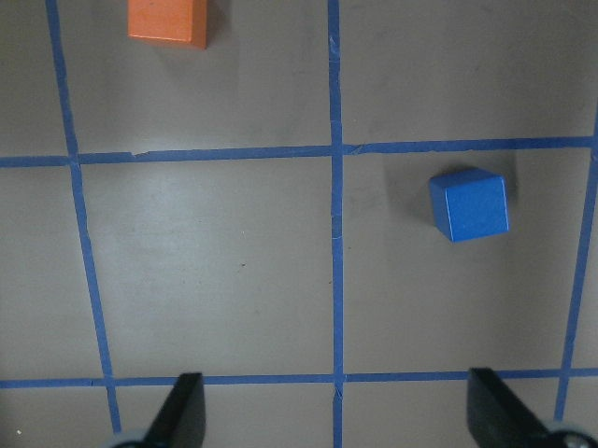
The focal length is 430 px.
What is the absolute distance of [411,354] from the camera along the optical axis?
451 mm

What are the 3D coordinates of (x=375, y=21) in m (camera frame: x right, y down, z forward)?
(0.063, -0.173, 0.371)

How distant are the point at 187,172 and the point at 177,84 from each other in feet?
0.258

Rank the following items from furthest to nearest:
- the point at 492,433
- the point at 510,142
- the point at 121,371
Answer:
1. the point at 121,371
2. the point at 510,142
3. the point at 492,433

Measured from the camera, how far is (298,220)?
41.7cm

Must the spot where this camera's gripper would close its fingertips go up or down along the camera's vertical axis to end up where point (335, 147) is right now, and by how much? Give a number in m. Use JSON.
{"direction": "up", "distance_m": 0.128}

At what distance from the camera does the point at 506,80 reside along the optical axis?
1.251 ft

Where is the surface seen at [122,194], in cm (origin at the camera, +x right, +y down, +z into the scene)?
(-16.9, -2.8, 41.3)

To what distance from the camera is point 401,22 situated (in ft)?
1.217

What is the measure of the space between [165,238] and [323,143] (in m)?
0.178

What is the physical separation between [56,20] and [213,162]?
7.10 inches

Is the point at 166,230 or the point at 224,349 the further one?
the point at 224,349

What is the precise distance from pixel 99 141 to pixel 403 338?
1.158ft

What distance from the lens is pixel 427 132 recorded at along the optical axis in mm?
394

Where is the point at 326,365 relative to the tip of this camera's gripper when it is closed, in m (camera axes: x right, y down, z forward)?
(0.015, 0.091, 0.296)

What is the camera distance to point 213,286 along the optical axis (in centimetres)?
43.6

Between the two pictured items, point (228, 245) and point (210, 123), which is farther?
point (228, 245)

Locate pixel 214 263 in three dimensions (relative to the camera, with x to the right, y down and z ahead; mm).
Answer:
(-86, 39, 430)

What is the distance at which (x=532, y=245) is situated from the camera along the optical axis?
16.49 inches

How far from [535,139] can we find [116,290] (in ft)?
1.401

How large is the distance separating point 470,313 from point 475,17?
0.276 m

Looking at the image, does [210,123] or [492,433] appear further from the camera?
[210,123]

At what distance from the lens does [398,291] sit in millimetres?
434

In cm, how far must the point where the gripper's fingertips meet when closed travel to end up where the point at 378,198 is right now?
27.0

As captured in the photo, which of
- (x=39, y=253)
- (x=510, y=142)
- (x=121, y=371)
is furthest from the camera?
(x=121, y=371)

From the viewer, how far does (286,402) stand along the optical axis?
468 millimetres

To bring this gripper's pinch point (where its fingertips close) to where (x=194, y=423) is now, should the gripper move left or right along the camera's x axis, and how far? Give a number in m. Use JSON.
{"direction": "left", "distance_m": 0.044}
